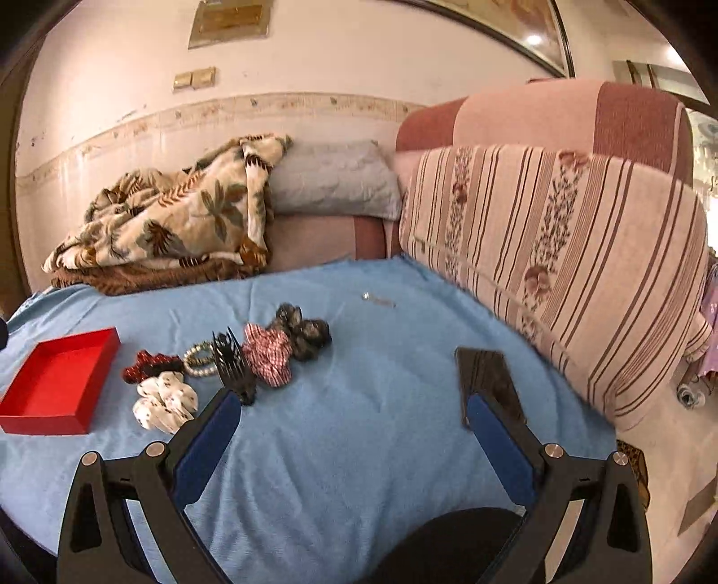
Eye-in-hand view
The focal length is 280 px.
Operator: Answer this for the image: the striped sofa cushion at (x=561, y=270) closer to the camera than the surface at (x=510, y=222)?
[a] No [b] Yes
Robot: b
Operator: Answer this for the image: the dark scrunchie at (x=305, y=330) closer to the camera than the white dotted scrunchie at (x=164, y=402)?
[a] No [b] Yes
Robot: a
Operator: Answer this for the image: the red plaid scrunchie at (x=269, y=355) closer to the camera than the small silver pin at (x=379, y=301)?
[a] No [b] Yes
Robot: b
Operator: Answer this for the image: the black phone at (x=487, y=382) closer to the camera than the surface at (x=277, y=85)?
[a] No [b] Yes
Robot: b
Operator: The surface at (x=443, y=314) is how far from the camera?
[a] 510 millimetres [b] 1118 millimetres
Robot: a
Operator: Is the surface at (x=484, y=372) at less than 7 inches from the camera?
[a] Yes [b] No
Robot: b
